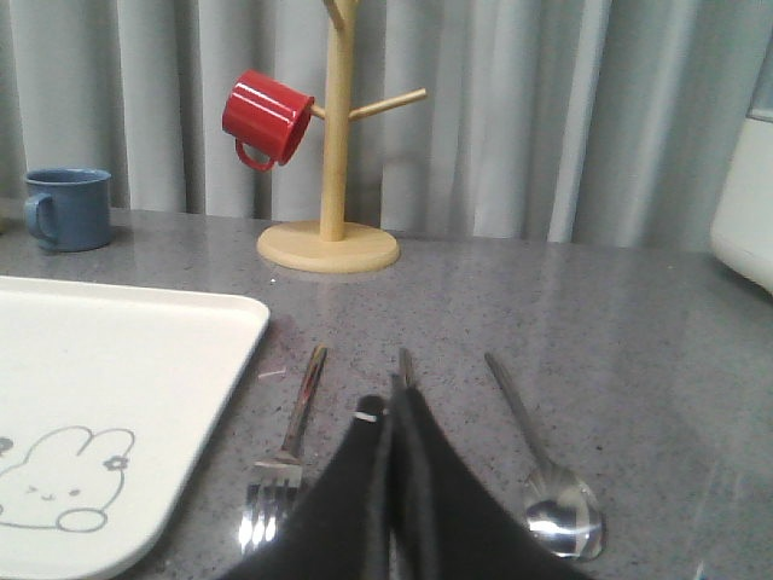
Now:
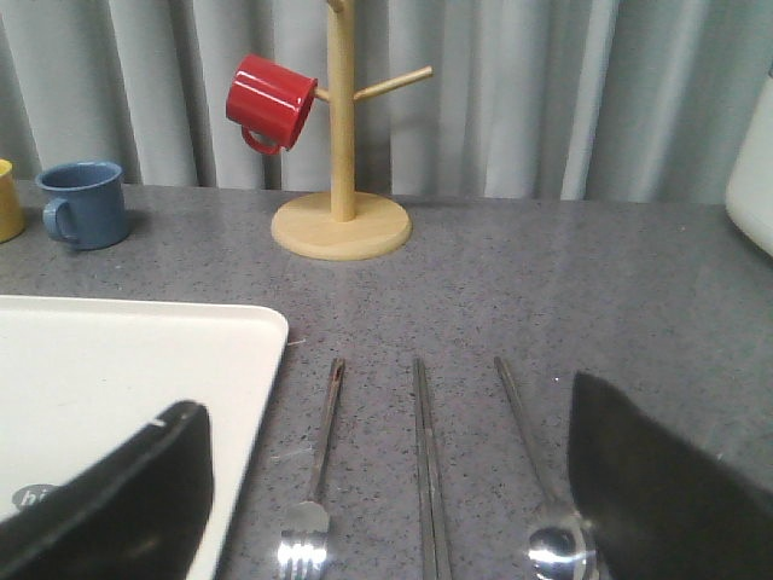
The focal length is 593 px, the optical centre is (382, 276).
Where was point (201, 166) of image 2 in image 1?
[191, 196]
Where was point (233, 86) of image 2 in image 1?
[231, 97]
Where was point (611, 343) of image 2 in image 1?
[606, 349]
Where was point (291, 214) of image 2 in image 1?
[278, 233]
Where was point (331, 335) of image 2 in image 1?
[314, 328]
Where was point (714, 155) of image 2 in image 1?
[696, 203]
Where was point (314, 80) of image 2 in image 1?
[311, 97]
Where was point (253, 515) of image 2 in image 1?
[216, 472]
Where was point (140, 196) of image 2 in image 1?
[126, 216]
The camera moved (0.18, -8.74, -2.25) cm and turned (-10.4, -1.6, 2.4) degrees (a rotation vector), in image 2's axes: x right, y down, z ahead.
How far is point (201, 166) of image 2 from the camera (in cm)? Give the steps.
Same point in image 1: (191, 196)
Lens distortion: small
Corrected for the turn = (191, 196) rotated by (10.4, 1.6, -2.4) degrees = (196, 92)
Shift in y = 92 - 166 = -74 px
Pixels from centre = 92 - 276 = -184 px
Depth = (focal length × move down - pixels from centre × move ahead) / shift = (593 × (-8.74) - (-184) × (-2.25)) / (-74) = (-5182.82 - 414) / (-74) = -5596.82 / (-74) = 75.6 cm
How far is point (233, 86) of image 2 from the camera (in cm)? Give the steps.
Same point in image 1: (231, 97)
Lens distortion: small
Corrected for the turn = (231, 97) rotated by (10.4, 1.6, -2.4) degrees = (228, -20)
Shift in y = -20 - 86 = -106 px
Pixels from centre = -20 - 276 = -296 px
Depth = (focal length × move down - pixels from centre × move ahead) / shift = (593 × (-8.74) - (-296) × (-2.25)) / (-106) = (-5182.82 - 666) / (-106) = -5848.82 / (-106) = 55.2 cm
